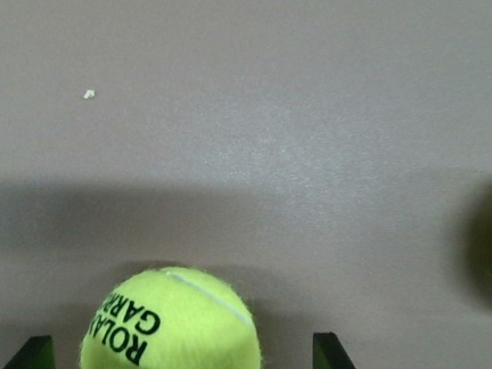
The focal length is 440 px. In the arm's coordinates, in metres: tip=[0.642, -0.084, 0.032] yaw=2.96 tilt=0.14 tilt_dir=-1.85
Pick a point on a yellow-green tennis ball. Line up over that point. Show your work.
Yellow-green tennis ball: at (171, 361)
Going straight down, the gripper lands at: (184, 345)
Gap right in the picture: about -0.003 m
Gap up in the picture: about 0.002 m
Picture right, in the arm's axes = (cos(yaw), sin(yaw)) = (cos(2.96), sin(2.96)) = (-0.984, 0.181)
Picture up, in the arm's axes = (-sin(yaw), cos(yaw)) = (-0.181, -0.984)
Move = gap right * picture right + gap up * picture up = -0.003 * (-0.984, 0.181) + 0.002 * (-0.181, -0.984) = (0.003, -0.003) m
New position = tip + move = (0.642, -0.084) + (0.003, -0.003) = (0.645, -0.087) m
Distance to move = sqrt(0.003^2 + (-0.003)^2) = 0.004 m
Lined up before the move (within 0.02 m)? 0.004 < 0.02, so yes
